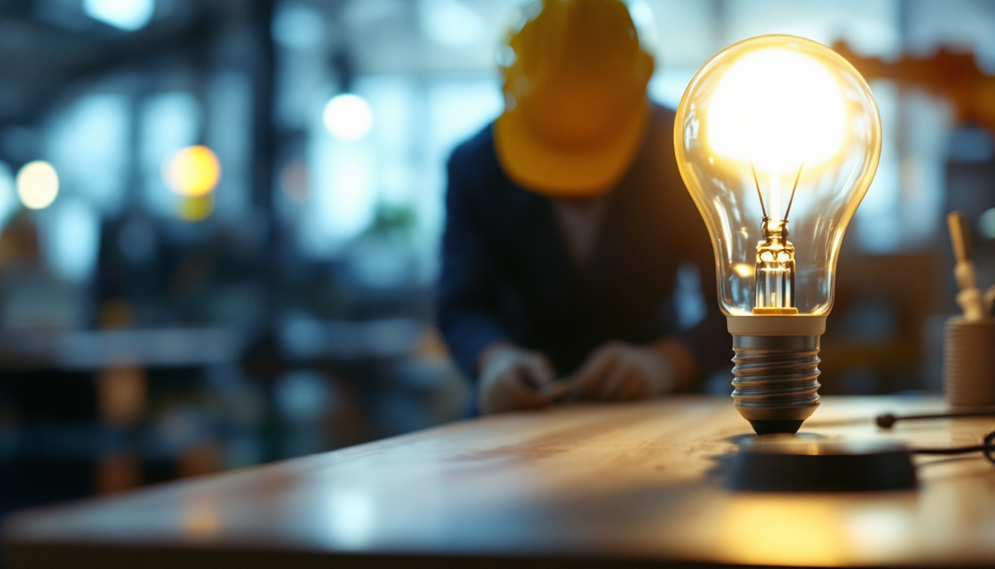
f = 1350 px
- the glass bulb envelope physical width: 5.7 centimetres.
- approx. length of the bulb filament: 4.4 centimetres.
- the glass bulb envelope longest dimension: 8.1 centimetres.
